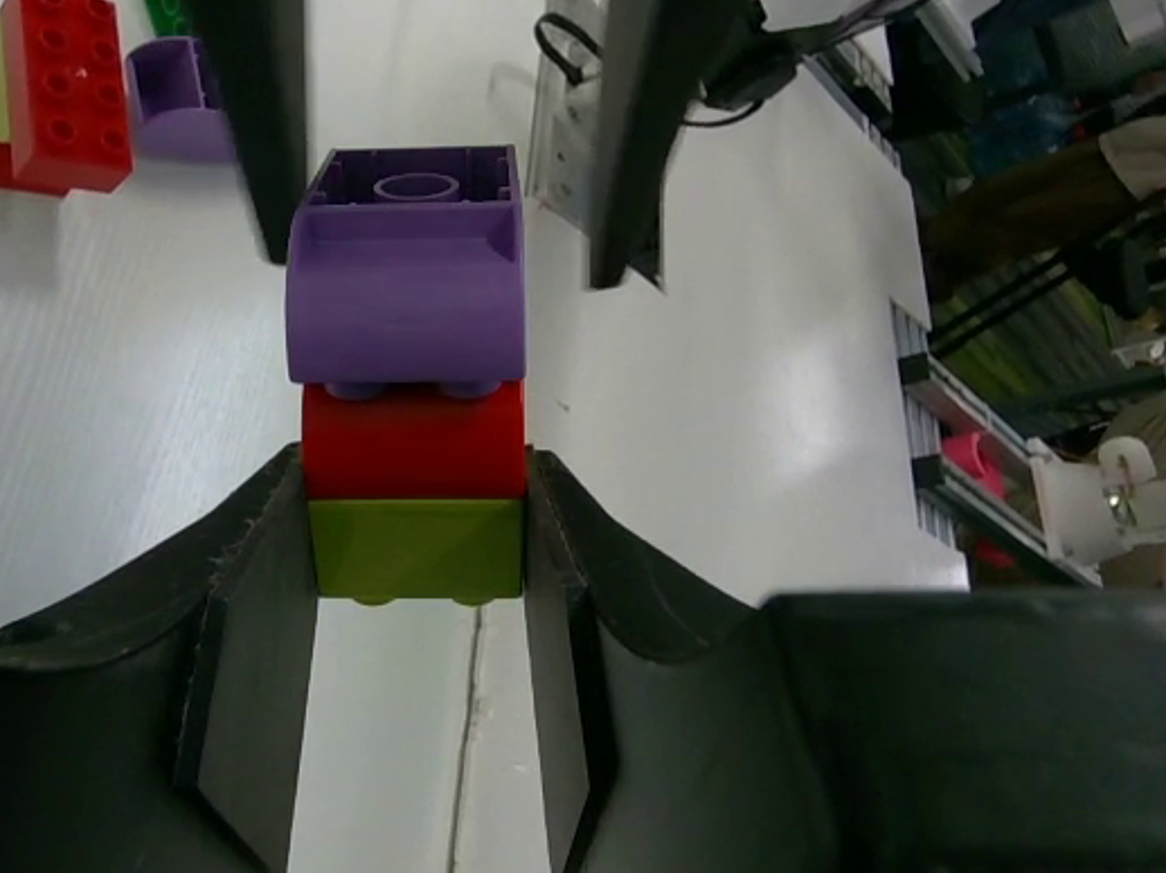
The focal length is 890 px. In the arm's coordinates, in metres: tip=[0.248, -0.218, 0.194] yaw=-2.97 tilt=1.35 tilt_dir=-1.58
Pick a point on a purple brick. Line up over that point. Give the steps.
Purple brick: pixel (404, 259)
Spot straight below the gripper: (64, 604)
Offset right in the picture ≈ -0.027 m (as if seen from straight overhead; perspective puts the point's pixel right of the landing spot)
Offset up in the picture ≈ 0.017 m
Picture right, in the arm's axes = (cos(yaw), sin(yaw)) = (cos(-2.97), sin(-2.97)) = (-0.985, -0.171)
Picture up, in the arm's axes = (-sin(yaw), cos(yaw)) = (0.171, -0.985)
Move = offset right · picture right + offset up · picture up = -0.027 · (-0.985, -0.171) + 0.017 · (0.171, -0.985) = (0.030, -0.012) m
Target = tip + move = (0.248, -0.218) + (0.030, -0.012) = (0.278, -0.230) m
Length of the move = √(0.030² + (-0.012)²) = 0.032 m
Lined up before the move (within 0.02 m)? 0.032 ≥ 0.02, so no
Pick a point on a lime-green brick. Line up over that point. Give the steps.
Lime-green brick: pixel (386, 550)
Spot straight below the gripper: (64, 604)
Offset right in the picture ≈ -0.011 m (as if seen from straight overhead; perspective puts the point's pixel right of the landing spot)
Offset up in the picture ≈ -0.016 m (as if seen from straight overhead; perspective puts the point's pixel above the landing spot)
Picture right, in the arm's axes = (cos(yaw), sin(yaw)) = (cos(-2.97), sin(-2.97)) = (-0.985, -0.171)
Picture up, in the arm's axes = (-sin(yaw), cos(yaw)) = (0.171, -0.985)
Move = offset right · picture right + offset up · picture up = -0.011 · (-0.985, -0.171) + (-0.016) · (0.171, -0.985) = (0.008, 0.018) m
Target = tip + move = (0.248, -0.218) + (0.008, 0.018) = (0.256, -0.200) m
Length of the move = √(0.008² + 0.018²) = 0.01970 m
Lined up before the move (within 0.02 m)? 0.01970 < 0.02, so yes
